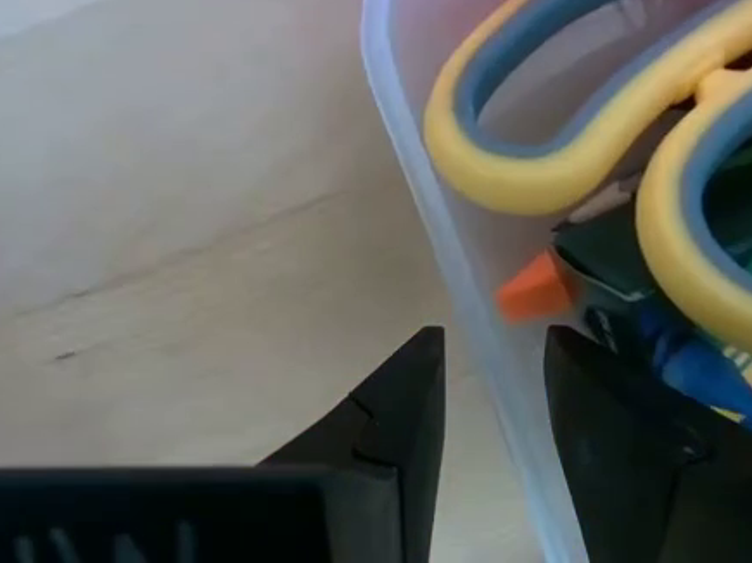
How far across, left or right, is the scissors at x=711, y=133 from the jaws? Tell me briefly.
Answer:
About 2.6 centimetres to the right, I think.
From where this photo was taken, how far away is the scissors at x=711, y=133? Answer in a sentence.
Answer:
I'd estimate 7.4 centimetres.
